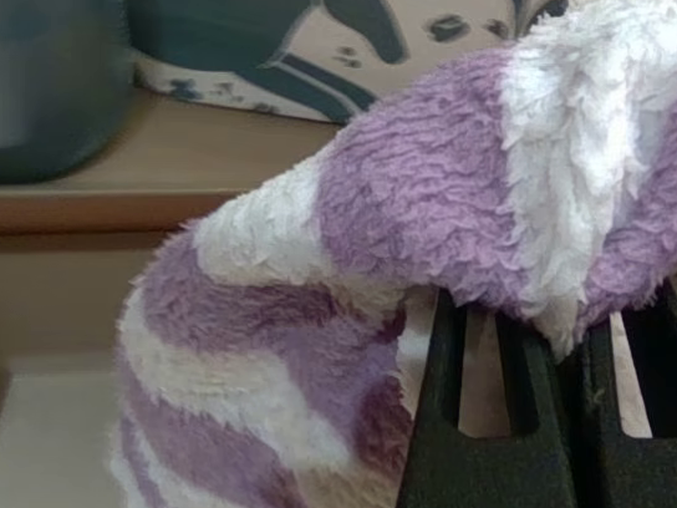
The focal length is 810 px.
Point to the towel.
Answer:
(468,206)

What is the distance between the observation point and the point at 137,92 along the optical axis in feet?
0.977

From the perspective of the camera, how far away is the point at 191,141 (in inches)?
11.48

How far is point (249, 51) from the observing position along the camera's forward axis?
27.5cm

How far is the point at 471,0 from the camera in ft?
0.811

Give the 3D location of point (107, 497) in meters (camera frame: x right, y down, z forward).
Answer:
(-0.147, 0.158, 0.563)

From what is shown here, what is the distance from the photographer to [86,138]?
265 mm

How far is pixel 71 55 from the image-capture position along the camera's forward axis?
242 mm

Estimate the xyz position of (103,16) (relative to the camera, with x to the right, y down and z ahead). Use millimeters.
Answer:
(-67, -69, 246)

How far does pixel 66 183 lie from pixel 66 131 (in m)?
0.023

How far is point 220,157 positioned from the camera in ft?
0.953

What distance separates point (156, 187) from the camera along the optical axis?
0.286m

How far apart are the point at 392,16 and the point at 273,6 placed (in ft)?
0.122
